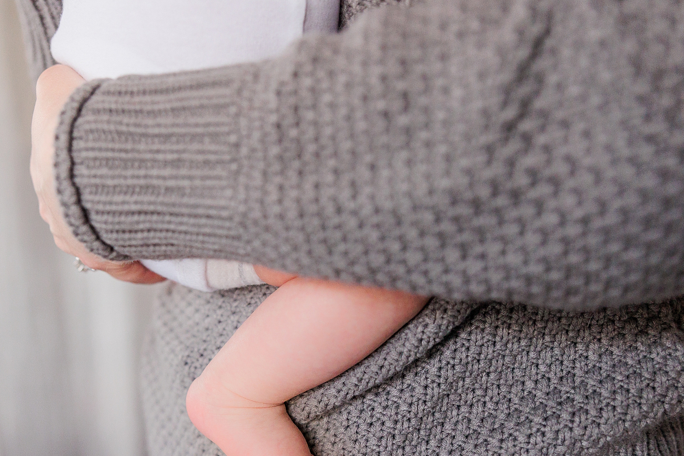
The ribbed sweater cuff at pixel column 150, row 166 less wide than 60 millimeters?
no

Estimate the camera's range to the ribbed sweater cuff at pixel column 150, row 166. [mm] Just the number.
357

